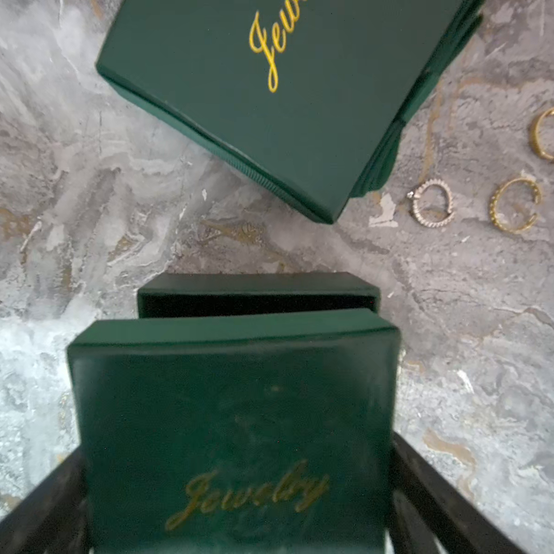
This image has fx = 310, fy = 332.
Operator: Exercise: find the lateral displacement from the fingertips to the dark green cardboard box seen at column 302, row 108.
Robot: Right 1.6 cm.
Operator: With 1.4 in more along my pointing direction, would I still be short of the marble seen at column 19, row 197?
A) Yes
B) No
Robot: A)
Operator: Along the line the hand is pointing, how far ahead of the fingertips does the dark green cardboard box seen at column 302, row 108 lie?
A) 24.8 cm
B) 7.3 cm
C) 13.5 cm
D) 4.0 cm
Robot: D)
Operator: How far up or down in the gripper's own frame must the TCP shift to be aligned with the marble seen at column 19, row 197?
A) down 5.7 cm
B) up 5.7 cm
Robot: B)
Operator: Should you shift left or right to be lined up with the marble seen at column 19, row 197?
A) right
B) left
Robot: B)
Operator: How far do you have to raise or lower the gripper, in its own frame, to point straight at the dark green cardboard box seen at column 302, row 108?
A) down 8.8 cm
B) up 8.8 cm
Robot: B)
